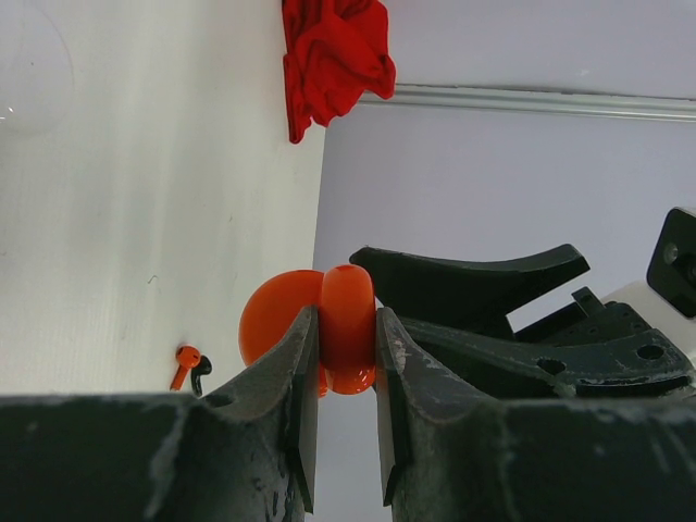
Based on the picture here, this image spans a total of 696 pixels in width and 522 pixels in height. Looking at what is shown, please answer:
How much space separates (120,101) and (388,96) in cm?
35.9

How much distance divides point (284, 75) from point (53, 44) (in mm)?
363

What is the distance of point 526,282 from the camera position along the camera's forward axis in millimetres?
221

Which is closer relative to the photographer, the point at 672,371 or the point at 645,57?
the point at 672,371

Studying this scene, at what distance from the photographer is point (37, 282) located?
173 millimetres

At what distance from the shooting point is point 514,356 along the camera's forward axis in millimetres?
153

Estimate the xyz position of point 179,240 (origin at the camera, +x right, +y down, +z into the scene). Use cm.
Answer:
(-11.9, -1.3, 28.7)

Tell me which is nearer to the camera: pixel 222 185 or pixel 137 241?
pixel 137 241

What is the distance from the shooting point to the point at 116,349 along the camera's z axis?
228 mm

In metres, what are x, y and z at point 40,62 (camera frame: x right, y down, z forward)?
(-0.109, -0.068, 0.145)

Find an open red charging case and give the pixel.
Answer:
(347, 326)

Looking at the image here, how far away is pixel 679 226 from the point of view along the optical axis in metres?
0.188

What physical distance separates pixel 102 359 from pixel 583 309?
0.805ft

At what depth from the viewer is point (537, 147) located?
0.786m

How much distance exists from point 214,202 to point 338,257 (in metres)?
0.491

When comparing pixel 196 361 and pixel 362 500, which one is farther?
pixel 362 500

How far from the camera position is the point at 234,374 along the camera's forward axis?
1.350ft

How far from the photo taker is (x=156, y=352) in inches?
10.54
